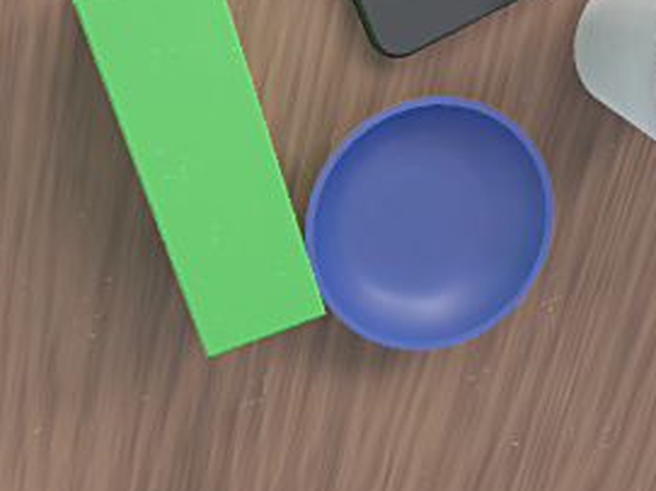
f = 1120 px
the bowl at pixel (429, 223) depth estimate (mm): 446
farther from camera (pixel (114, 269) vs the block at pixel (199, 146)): pixel (114, 269)
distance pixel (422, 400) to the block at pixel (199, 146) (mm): 169
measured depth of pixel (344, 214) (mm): 436
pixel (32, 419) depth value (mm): 435
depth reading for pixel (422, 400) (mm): 472
